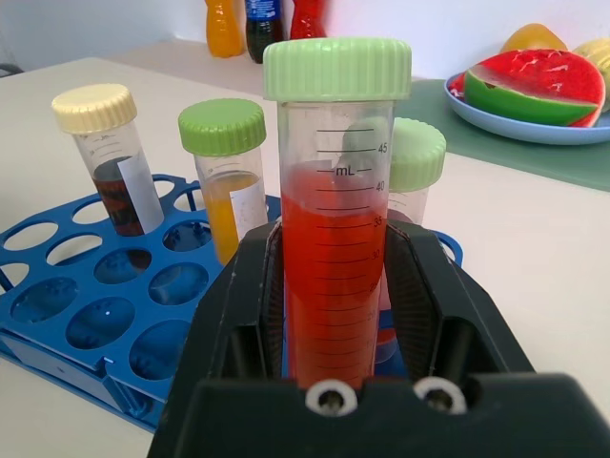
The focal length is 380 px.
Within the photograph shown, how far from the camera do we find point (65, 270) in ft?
0.610

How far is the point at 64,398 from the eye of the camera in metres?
0.178

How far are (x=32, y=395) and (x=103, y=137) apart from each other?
128 mm

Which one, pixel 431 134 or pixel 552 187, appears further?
pixel 552 187

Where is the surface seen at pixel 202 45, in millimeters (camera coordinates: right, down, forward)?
(-206, -386, 794)

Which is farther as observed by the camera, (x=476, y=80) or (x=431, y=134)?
(x=476, y=80)

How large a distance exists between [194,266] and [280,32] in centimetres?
59.1

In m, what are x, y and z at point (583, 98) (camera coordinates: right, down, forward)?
(0.271, -0.123, 0.355)

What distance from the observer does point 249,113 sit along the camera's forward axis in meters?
0.147

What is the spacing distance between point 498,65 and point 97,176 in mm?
436

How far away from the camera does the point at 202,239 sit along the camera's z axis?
0.714 ft

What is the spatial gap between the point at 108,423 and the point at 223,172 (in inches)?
4.92

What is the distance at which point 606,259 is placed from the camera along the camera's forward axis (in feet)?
0.817

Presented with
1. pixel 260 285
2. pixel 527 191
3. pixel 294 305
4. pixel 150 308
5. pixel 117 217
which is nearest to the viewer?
pixel 260 285

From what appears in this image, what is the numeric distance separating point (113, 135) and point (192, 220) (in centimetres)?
6.3

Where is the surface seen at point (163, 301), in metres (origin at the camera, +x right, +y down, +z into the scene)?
(-0.064, 0.035, 0.176)

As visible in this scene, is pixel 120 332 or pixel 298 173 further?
pixel 120 332

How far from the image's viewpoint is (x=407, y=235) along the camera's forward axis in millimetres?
93

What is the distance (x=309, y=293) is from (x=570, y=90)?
1.321 feet

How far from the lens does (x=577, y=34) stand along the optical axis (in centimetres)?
45.3

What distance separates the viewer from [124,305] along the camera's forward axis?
0.169 m

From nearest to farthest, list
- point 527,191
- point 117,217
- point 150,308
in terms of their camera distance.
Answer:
1. point 150,308
2. point 117,217
3. point 527,191

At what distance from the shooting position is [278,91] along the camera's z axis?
0.080 metres
